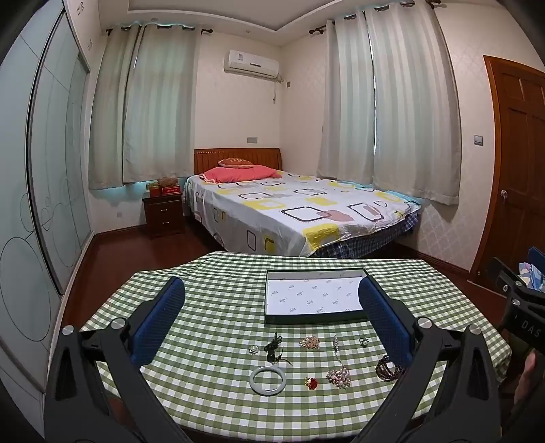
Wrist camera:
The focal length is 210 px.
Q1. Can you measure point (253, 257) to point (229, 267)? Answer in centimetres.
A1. Approximately 12.3 centimetres.

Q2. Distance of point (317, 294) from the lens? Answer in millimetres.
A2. Approximately 583 millimetres.

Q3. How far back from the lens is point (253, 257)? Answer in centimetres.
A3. Approximately 84.5 centimetres.

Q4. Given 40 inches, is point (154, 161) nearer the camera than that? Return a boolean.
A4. False

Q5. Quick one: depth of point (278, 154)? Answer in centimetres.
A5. Approximately 319.9 centimetres.

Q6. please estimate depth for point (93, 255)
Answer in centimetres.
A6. Approximately 160.1 centimetres.

